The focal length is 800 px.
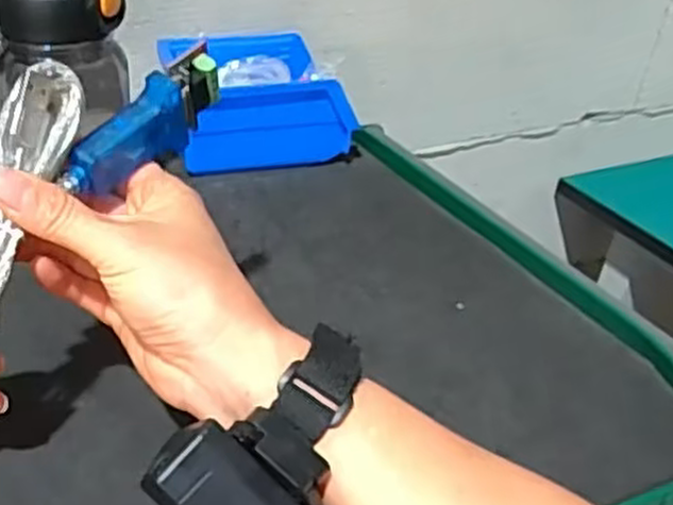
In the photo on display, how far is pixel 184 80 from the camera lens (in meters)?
0.354

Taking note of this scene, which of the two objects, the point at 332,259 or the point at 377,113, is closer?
the point at 332,259

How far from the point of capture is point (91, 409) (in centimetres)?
38.7

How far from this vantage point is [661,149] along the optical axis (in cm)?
105.1

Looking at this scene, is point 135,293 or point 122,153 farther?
point 122,153

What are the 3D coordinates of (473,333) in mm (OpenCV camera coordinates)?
(77, 47, 471)

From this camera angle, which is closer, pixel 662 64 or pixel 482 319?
pixel 482 319

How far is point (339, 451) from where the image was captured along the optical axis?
292 millimetres

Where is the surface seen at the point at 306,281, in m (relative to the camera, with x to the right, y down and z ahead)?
(-0.020, 0.019, 0.505)

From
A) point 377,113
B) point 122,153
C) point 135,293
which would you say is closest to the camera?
point 135,293

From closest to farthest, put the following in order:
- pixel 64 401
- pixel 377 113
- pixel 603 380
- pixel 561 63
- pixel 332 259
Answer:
pixel 64 401 → pixel 603 380 → pixel 332 259 → pixel 377 113 → pixel 561 63

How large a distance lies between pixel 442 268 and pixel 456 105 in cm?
35.6

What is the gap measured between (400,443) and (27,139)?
0.626ft

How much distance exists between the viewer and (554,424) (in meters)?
0.414

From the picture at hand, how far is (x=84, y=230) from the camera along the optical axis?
0.308m

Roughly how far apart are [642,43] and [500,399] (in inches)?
25.21

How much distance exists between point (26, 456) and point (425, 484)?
19.2 cm

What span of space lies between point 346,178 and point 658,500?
1.090 ft

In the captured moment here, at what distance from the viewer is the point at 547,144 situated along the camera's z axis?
950 millimetres

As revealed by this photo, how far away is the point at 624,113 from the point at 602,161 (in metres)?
0.056

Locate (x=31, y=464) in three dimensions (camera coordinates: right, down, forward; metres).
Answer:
(-0.143, 0.099, 0.353)

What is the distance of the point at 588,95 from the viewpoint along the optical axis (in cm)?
94.7

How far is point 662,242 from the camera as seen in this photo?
3.004ft
